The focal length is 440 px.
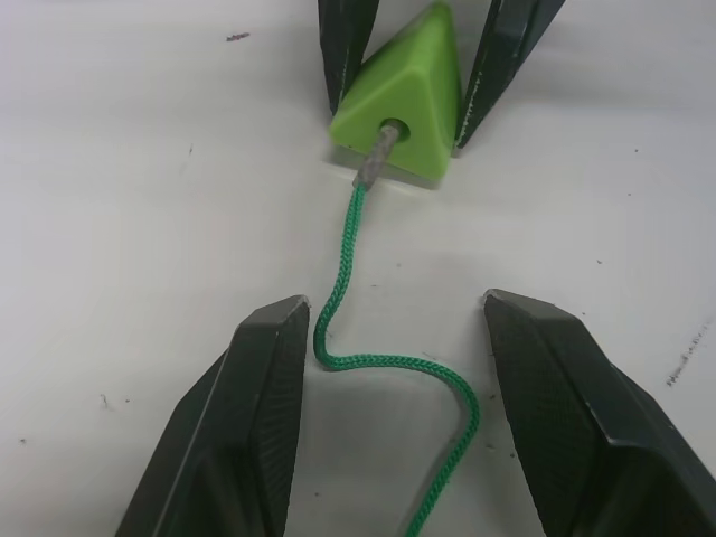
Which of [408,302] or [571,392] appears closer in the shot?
[571,392]

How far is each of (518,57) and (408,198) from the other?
0.04 metres

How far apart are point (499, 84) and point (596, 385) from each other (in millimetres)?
74

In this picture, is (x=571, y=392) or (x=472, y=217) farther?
(x=472, y=217)

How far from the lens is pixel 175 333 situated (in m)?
0.10

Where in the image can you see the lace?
(348, 263)

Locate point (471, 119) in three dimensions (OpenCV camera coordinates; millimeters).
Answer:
(28, -37, 109)

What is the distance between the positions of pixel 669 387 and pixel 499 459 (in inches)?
1.65

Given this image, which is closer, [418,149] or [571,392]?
[571,392]

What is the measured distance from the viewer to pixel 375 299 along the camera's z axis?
0.10 m

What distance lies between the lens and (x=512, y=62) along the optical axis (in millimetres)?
101

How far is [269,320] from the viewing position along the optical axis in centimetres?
7.6

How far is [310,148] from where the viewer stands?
121 mm

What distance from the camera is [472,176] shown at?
4.62 inches

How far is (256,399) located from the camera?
0.200 ft

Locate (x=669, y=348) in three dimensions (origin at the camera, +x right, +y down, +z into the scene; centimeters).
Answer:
(7.1, 1.8, 9.9)

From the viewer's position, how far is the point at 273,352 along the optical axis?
69 millimetres

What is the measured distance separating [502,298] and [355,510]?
5.1 centimetres
